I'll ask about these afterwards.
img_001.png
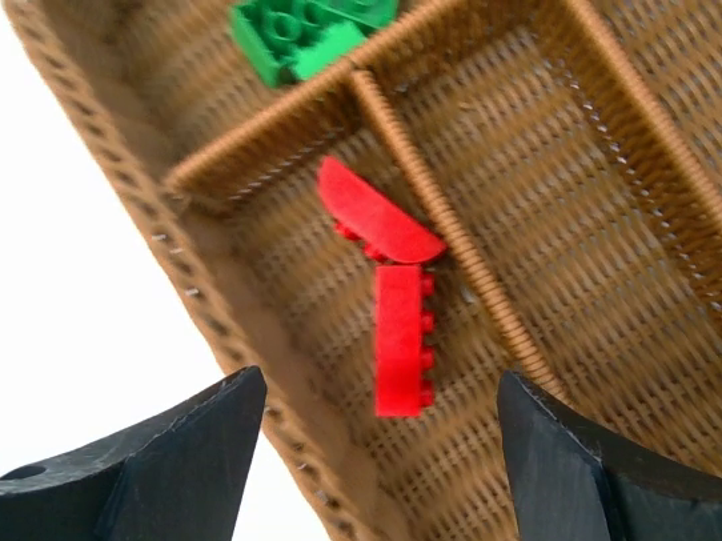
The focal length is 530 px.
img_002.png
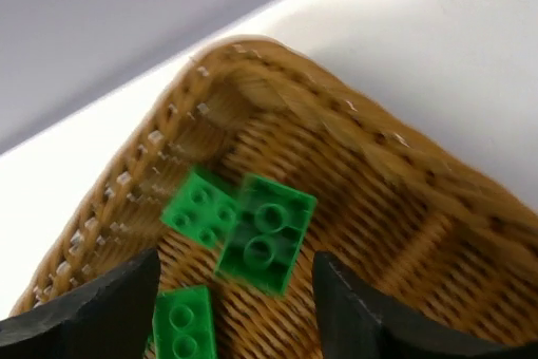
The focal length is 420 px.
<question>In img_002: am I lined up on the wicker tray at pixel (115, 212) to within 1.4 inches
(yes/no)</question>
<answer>no</answer>
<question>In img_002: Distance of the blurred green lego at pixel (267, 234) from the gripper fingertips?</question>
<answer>The blurred green lego at pixel (267, 234) is 1.8 inches away.</answer>
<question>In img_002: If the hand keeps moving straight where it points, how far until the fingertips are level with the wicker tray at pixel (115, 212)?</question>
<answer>1.8 inches or so.</answer>
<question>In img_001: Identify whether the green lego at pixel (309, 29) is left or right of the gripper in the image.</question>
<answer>Left, that's it.</answer>
